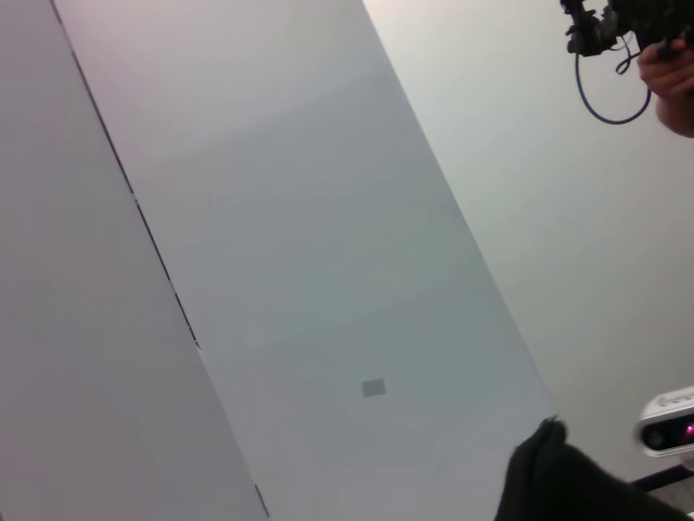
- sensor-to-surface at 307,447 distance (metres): 0.913
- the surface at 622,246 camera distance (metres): 1.759
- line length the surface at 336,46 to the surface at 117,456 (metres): 0.624
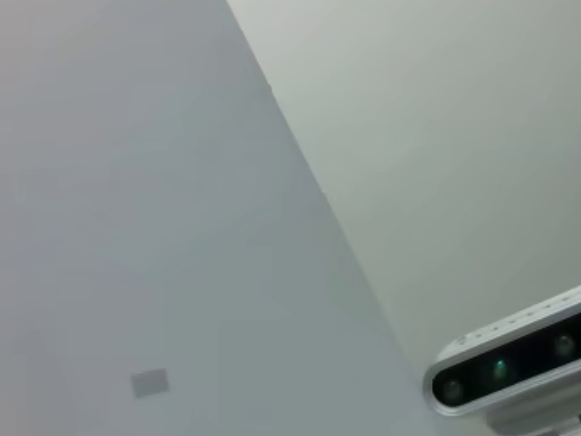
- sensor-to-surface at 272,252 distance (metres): 0.907
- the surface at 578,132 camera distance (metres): 1.839
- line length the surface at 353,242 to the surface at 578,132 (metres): 0.435
